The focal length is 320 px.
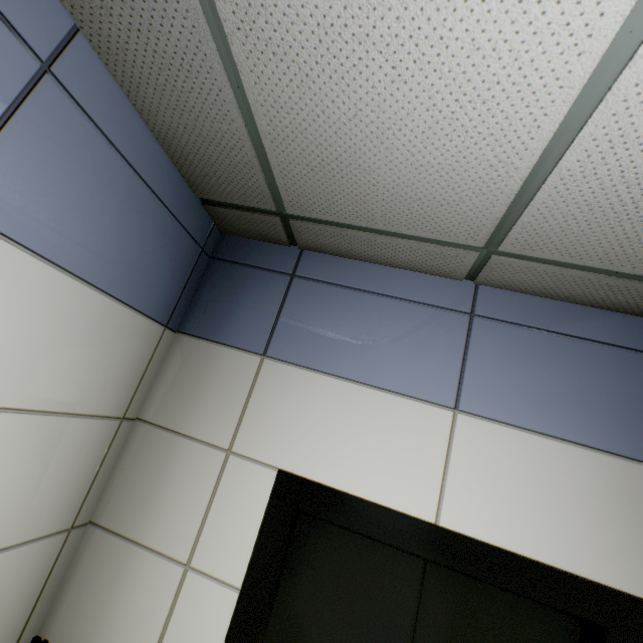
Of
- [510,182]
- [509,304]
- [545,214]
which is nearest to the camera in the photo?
[510,182]

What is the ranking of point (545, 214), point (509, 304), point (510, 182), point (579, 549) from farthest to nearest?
1. point (509, 304)
2. point (579, 549)
3. point (545, 214)
4. point (510, 182)

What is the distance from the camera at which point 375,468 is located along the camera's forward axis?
1483 millimetres

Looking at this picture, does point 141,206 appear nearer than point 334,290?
Yes

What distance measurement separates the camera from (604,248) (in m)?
1.23

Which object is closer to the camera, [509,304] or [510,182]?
[510,182]

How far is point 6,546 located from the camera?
120 centimetres

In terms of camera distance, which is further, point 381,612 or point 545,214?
point 381,612

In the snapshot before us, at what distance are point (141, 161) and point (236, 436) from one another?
4.34ft

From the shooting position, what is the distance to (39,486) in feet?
4.16

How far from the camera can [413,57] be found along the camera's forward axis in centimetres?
83

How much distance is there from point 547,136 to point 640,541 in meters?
1.58

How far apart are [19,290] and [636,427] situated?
2.46m

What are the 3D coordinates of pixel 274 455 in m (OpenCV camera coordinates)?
(-0.23, 0.65, 1.56)

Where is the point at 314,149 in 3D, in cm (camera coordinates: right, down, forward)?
(-2, -64, 120)

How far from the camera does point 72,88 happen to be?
3.44ft

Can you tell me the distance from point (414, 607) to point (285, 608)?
0.56 m

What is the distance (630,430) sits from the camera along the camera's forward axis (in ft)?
4.63

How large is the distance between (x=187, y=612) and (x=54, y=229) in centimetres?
163

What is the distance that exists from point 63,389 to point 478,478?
5.81 ft

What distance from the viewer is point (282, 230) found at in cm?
180

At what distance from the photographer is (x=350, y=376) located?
1.64 m

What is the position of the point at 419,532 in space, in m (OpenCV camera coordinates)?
(0.41, 0.89, 1.35)
